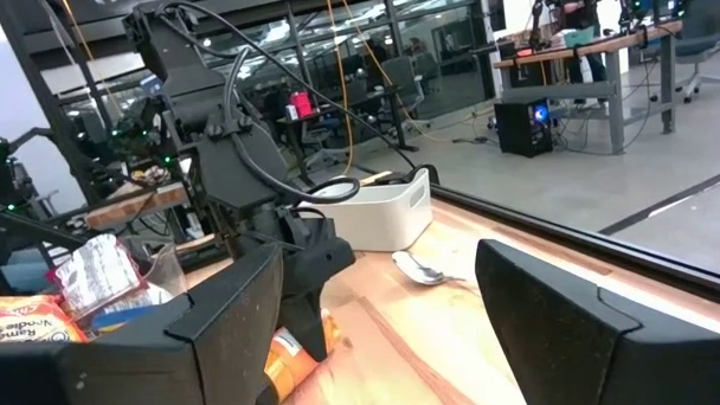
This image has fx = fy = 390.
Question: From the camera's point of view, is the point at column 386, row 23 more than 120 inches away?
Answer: yes

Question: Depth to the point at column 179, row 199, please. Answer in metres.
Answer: Estimated at 1.583 metres.

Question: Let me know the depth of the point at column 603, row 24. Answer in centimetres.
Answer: It's about 295.5 centimetres away.

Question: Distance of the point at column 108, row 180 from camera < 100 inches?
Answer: yes

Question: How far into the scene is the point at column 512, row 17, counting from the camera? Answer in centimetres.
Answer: Around 349.1 centimetres.

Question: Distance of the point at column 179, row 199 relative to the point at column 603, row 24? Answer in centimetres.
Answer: Roughly 325.9 centimetres in a straight line.

